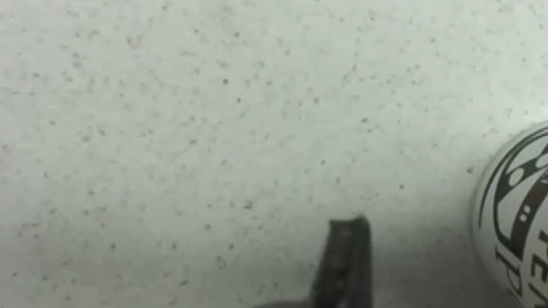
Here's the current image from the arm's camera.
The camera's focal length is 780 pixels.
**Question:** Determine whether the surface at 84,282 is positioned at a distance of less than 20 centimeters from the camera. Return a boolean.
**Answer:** False

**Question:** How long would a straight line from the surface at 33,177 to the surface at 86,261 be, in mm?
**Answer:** Approximately 35 millimeters

